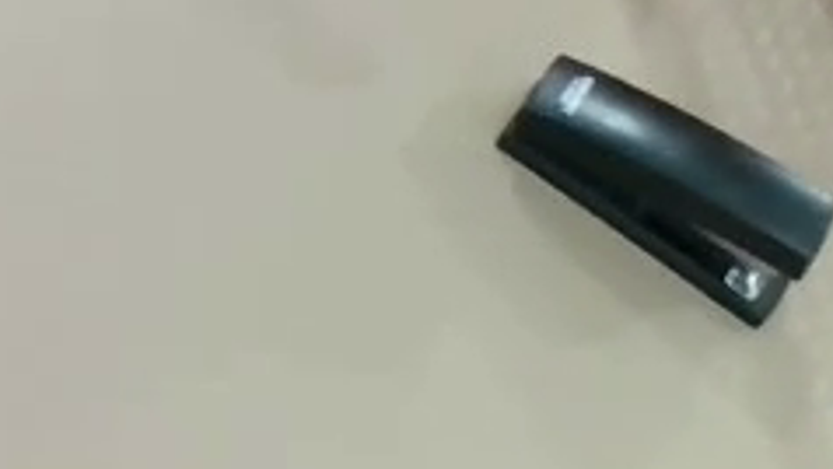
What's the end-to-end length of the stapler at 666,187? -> Approx. 11.1 centimetres
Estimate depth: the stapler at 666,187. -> Approx. 42.2 centimetres
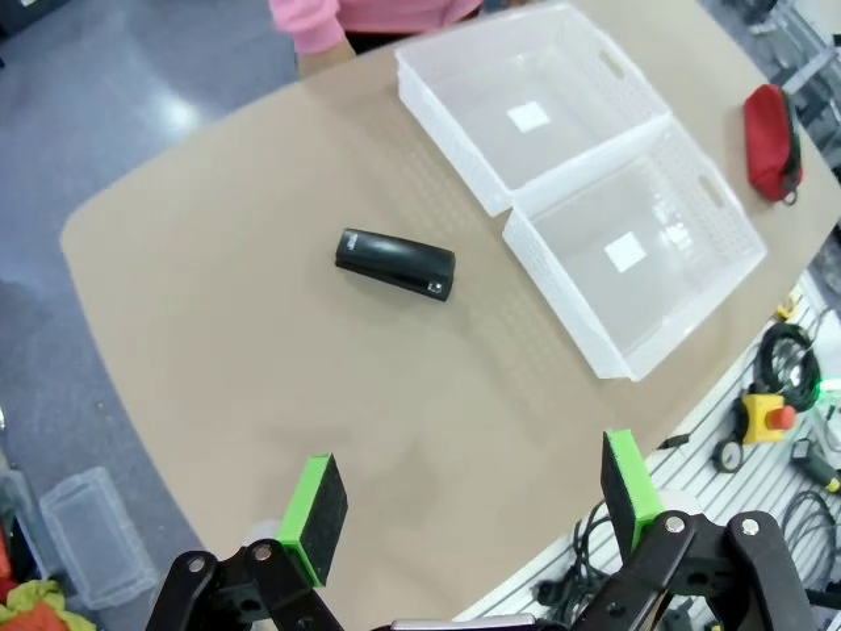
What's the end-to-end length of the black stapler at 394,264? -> Approx. 11.5 centimetres
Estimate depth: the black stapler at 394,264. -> Approx. 44.3 centimetres
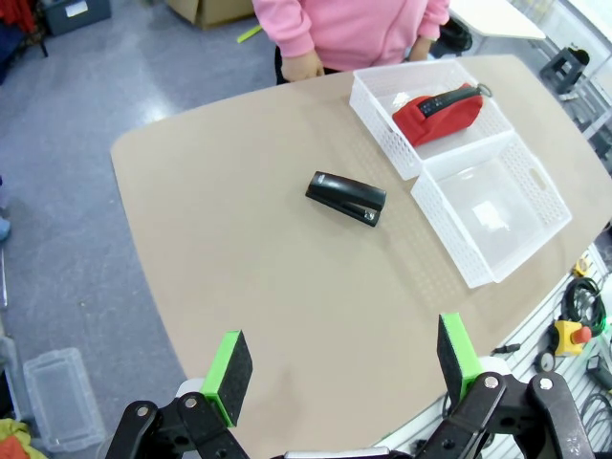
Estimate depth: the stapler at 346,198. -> Approx. 50.0 centimetres
